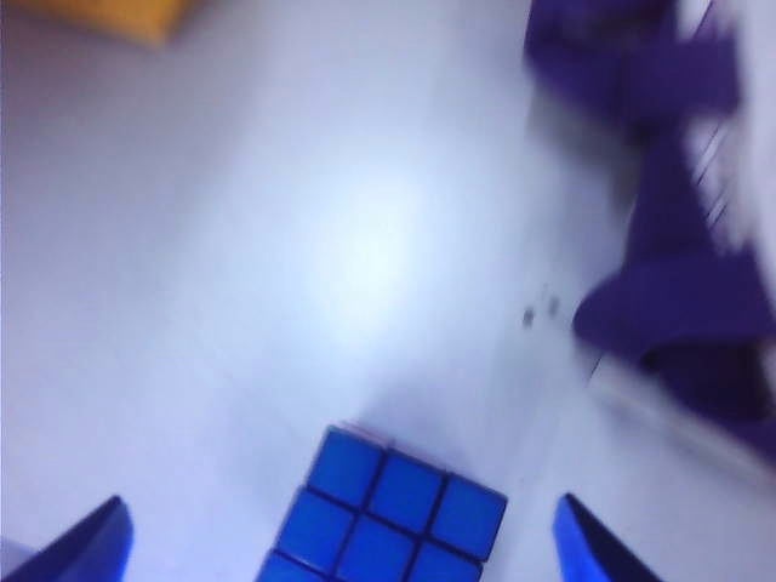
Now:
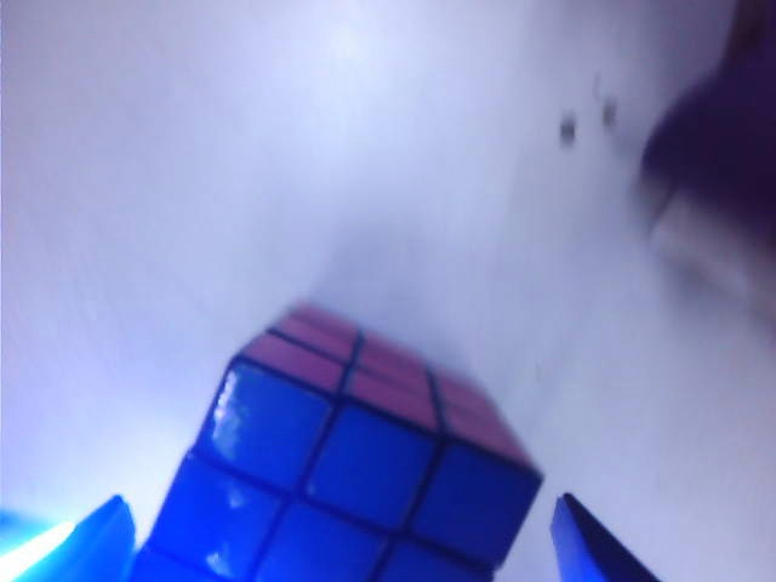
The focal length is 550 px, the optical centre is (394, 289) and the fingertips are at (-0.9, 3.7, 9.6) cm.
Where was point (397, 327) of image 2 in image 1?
[420, 439]
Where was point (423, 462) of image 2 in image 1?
[435, 490]
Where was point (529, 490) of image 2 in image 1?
[500, 508]
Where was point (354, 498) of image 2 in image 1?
[396, 513]
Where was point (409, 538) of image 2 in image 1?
[429, 540]
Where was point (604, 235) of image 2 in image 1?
[557, 383]
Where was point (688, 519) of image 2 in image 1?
out of view
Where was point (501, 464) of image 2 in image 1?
[482, 492]
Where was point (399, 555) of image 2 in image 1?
[424, 551]
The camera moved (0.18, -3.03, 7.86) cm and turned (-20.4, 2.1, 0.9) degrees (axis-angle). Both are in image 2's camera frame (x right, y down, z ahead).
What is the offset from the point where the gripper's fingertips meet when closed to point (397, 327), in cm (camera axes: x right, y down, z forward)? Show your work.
In image 1: (420, 439)
Lens distortion: small
Without the rotation = (420, 439) rotated by (20.4, -2.1, -0.9) degrees = (400, 239)
Shift in y = 239 - 327 = -88 px
Pixels from centre = 239 - 289 = -50 px
Depth = (focal length · move down - pixels from centre · move ahead) / shift = (550 · (-3.03) - (-50) · 7.86) / (-88) = (-1666.5 - (-393)) / (-88) = -1273.5 / (-88) = 14.5 cm
Right of the camera = (x - centre x) · depth / focal length = (397 - 394) · 14.5 / 550 = 0.1 cm
Down from the camera = (y - centre y) · depth / focal length = (327 - 289) · 14.5 / 550 = 1.0 cm
From the fingertips = (right, down, depth) - fingertips = (0.1, 1.0, 14.5) - (-0.9, 3.7, 9.6) = (1.0, -2.7, 4.9) cm
Between the fingers? no
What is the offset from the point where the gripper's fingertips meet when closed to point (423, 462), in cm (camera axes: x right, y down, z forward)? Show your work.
In image 1: (435, 490)
Lens distortion: small
Without the rotation = (435, 490) rotated by (20.4, -2.1, -0.9) degrees = (414, 285)
Shift in y = 285 - 462 = -177 px
Pixels from centre = 285 - 289 = -4 px
Depth = (focal length · move down - pixels from centre · move ahead) / shift = (550 · (-3.03) - (-4) · 7.86) / (-177) = (-1666.5 - (-31.44)) / (-177) = -1635.06 / (-177) = 9.2 cm
Right of the camera = (x - centre x) · depth / focal length = (423 - 394) · 9.2 / 550 = 0.5 cm
Down from the camera = (y - centre y) · depth / focal length = (462 - 289) · 9.2 / 550 = 2.9 cm
From the fingertips = (right, down, depth) - fingertips = (0.5, 2.9, 9.2) - (-0.9, 3.7, 9.6) = (1.4, -0.8, -0.4) cm
Between the fingers? yes
